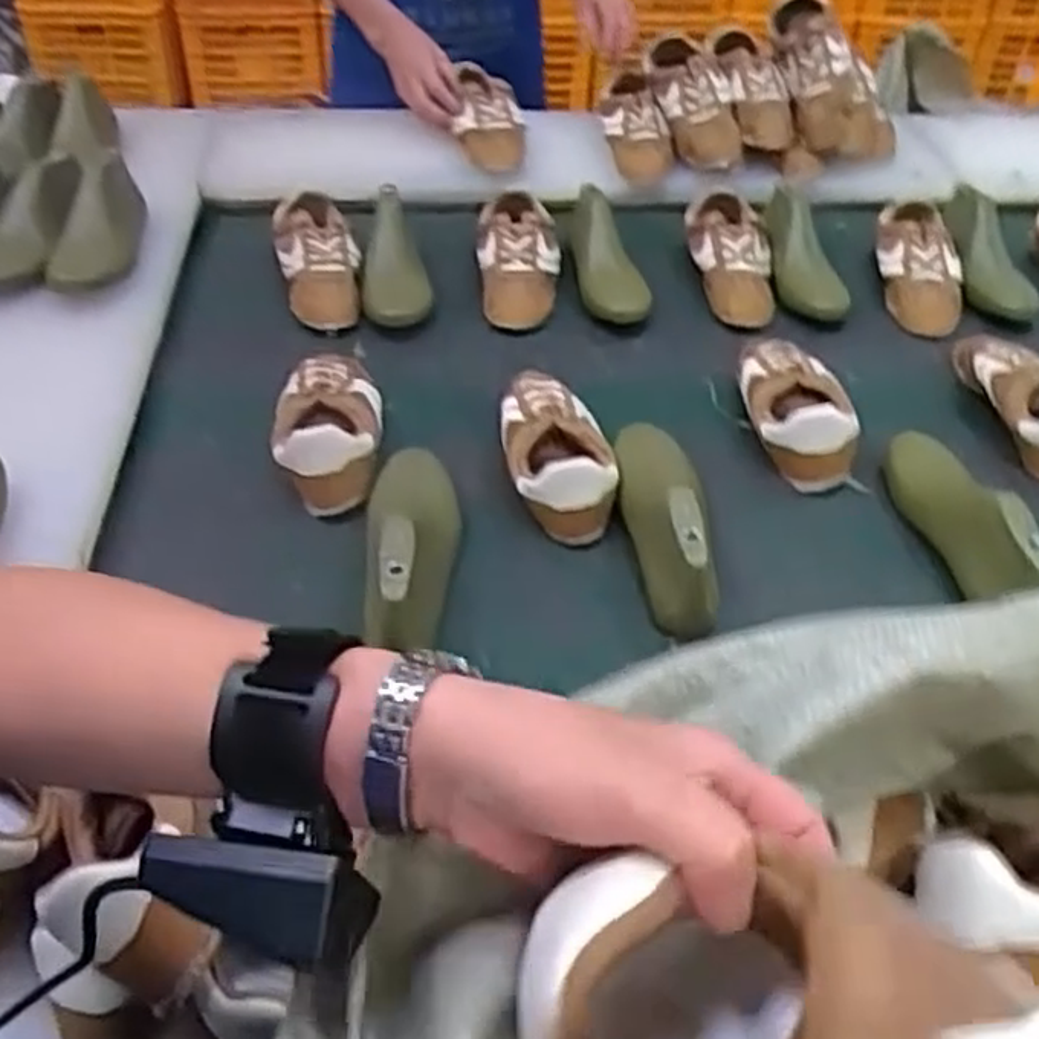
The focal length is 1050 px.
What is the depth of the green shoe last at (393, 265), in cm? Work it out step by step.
Opposite edges: (390, 184), (390, 329)
Actual span ≈ 16.5 cm
Span in the image = 329 - 184 = 145 px
Distance = focal length * actual span / span in the image = 1050 * 16.5 / 145 = 119.5 cm
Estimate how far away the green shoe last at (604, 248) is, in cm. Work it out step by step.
Opposite edges: (581, 187), (645, 321)
Actual span ≈ 17.6 cm
Span in the image = sqrt((645 - 581)^2 + (321 - 187)^2) = 148 px
Distance = focal length * actual span / span in the image = 1050 * 17.6 / 148 = 124.9 cm
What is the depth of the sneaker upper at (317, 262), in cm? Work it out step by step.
Opposite edges: (301, 192), (338, 332)
Actual span ≈ 16.5 cm
Span in the image = sqrt((338 - 301)^2 + (332 - 192)^2) = 145 px
Distance = focal length * actual span / span in the image = 1050 * 16.5 / 145 = 119.5 cm
